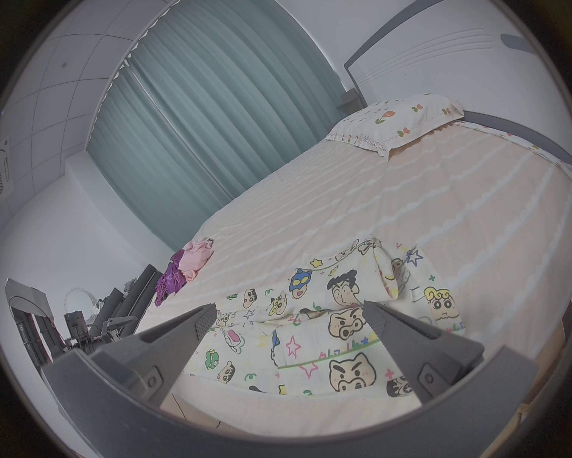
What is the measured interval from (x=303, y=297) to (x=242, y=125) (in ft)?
5.42

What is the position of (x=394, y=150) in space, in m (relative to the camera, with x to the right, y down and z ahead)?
(0.345, -0.250, 0.391)

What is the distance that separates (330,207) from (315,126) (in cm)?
138.7

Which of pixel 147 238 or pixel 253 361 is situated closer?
pixel 253 361

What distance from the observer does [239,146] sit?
4.755ft

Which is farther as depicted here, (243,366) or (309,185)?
(309,185)

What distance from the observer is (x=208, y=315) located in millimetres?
82

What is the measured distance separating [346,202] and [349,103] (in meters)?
1.30

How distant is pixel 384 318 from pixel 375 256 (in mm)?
113

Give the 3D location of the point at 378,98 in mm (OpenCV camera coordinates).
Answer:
(600, -845, 712)

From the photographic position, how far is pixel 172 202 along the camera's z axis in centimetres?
179.6

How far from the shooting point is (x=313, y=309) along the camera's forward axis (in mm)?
194

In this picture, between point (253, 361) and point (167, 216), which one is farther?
point (167, 216)

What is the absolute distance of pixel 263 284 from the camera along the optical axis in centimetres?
33.3

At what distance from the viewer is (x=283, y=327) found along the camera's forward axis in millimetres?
194

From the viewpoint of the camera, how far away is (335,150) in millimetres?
720

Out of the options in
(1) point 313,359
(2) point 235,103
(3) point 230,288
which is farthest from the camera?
(2) point 235,103

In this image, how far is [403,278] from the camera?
0.556ft

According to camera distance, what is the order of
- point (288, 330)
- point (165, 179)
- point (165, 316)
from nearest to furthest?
point (288, 330) → point (165, 316) → point (165, 179)

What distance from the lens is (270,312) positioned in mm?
245

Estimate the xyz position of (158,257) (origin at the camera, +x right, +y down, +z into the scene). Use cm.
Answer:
(-208.9, 45.9, 207.1)

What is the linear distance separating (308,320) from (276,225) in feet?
1.14

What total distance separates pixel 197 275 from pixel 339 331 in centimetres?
66.4
